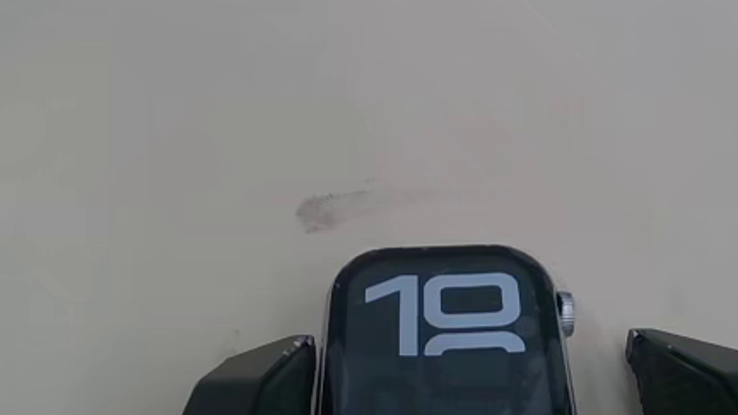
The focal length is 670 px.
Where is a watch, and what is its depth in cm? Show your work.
Location: (446, 395)
Edges: (320, 374), (569, 374)
Size in pixels = 569 - 320 = 249 px
Actual size ≈ 3.5 cm
Distance = focal length · actual size / size in pixels = 670 · 3.5 / 249 = 9.4 cm
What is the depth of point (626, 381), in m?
0.103
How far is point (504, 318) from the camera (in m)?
0.096
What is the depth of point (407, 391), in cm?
8.9
